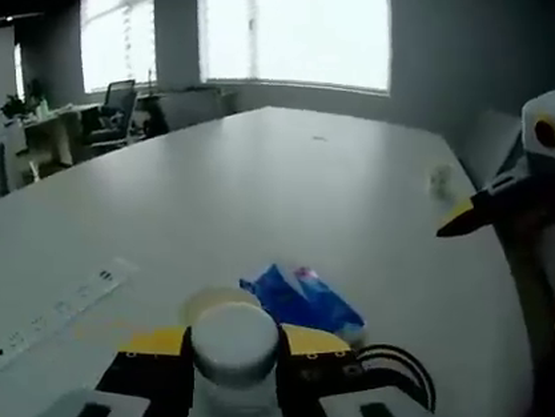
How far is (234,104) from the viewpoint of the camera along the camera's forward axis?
241.7cm

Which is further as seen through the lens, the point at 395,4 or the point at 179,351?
the point at 395,4

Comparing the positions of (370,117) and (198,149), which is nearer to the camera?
(198,149)

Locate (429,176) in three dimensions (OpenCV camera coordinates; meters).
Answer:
(0.438, -0.085, 0.723)

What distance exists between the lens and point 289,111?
158.0 centimetres

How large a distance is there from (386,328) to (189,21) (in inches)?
116.96

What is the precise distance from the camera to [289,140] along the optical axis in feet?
3.27

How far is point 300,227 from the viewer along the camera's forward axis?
1.623ft

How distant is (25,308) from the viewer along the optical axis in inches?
10.33

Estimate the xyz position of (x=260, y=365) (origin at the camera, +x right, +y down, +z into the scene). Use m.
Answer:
(-0.005, 0.052, 0.084)

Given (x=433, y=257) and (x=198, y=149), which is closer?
(x=433, y=257)

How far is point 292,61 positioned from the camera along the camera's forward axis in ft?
6.79

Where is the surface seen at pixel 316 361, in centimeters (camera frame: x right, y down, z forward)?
(1.3, 4.8, 7.8)

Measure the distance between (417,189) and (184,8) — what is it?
282.1 cm

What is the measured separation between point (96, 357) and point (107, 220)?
1.052 feet

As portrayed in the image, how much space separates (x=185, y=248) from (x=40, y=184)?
2.045 ft

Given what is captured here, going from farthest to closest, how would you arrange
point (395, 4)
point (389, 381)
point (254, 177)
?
1. point (395, 4)
2. point (254, 177)
3. point (389, 381)

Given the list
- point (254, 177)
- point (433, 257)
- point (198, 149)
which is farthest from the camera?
point (198, 149)

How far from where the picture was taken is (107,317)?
0.946 feet

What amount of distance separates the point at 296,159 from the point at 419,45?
146.3 cm

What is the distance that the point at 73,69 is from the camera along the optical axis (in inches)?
134.54

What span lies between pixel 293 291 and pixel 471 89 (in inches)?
75.51

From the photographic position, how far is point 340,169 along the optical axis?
2.423 ft
